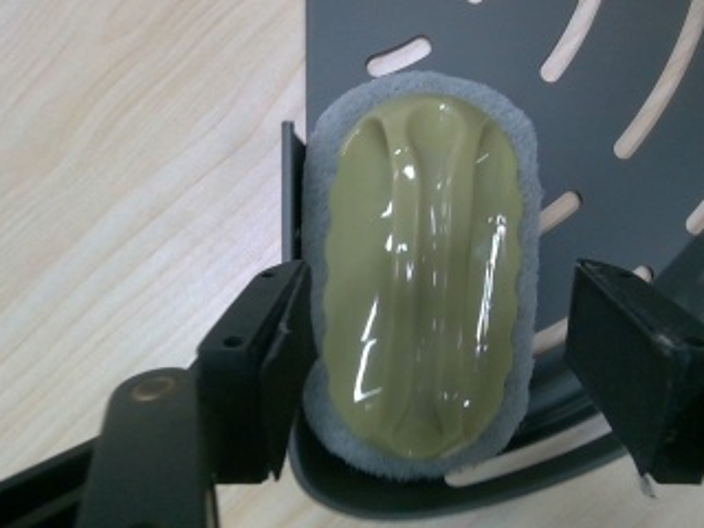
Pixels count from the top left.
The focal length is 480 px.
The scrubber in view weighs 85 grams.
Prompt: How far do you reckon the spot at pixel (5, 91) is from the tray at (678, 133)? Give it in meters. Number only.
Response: 0.255

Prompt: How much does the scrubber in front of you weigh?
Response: The scrubber weighs 85 grams.

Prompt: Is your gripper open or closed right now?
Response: My gripper is open, with its two jaws well apart.

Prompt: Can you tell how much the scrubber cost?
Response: No, I can't tell its price from the photo.

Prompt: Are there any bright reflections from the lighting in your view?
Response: Yes, there are bright glossy highlights on the green plastic surface.

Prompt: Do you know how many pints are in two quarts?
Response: Four pints

